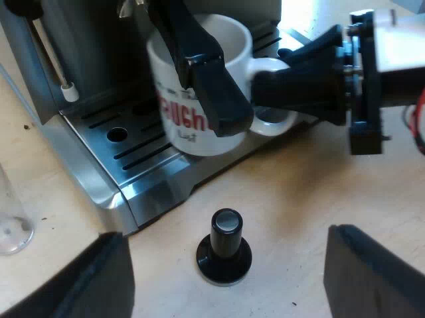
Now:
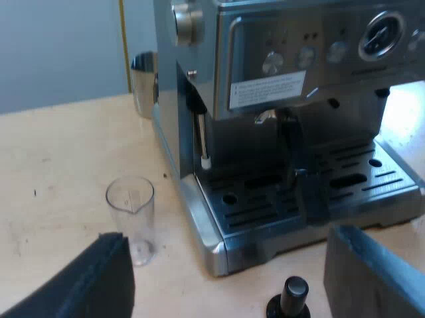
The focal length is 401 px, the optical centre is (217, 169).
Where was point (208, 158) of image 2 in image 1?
[72, 86]
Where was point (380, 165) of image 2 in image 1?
[290, 53]
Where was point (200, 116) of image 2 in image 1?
[35, 23]
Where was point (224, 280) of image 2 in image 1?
[136, 237]
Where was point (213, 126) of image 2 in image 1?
[63, 37]
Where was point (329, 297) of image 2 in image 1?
on the gripper
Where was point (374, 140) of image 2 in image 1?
[278, 27]
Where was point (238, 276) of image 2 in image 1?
[152, 228]
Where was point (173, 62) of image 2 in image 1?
out of view
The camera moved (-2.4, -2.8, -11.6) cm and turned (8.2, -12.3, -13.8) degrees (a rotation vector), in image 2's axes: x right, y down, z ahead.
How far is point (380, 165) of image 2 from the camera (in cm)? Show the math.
Same point in image 1: (290, 53)
Lens distortion: small
Corrected for the turn = (290, 53) rotated by (-8.2, 12.3, 13.8) degrees = (400, 139)
Disparity in y = 139 - 165 = -26 px
Pixels from centre = 139 - 169 = -30 px
Depth = (focal length * move down - pixels from centre * move ahead) / disparity = (401 * (-2.8) - (-30) * (-11.6)) / (-26) = (-1122.8 - 348) / (-26) = -1470.8 / (-26) = 56.6 cm
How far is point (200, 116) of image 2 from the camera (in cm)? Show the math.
Same point in image 1: (35, 23)
Lens distortion: small
Corrected for the turn = (35, 23) rotated by (-8.2, 12.3, 13.8) degrees = (164, 66)
Disparity in y = 66 - 116 = -50 px
Pixels from centre = 66 - 169 = -103 px
Depth = (focal length * move down - pixels from centre * move ahead) / disparity = (401 * (-2.8) - (-103) * (-11.6)) / (-50) = (-1122.8 - 1194.8) / (-50) = -2317.6 / (-50) = 46.4 cm
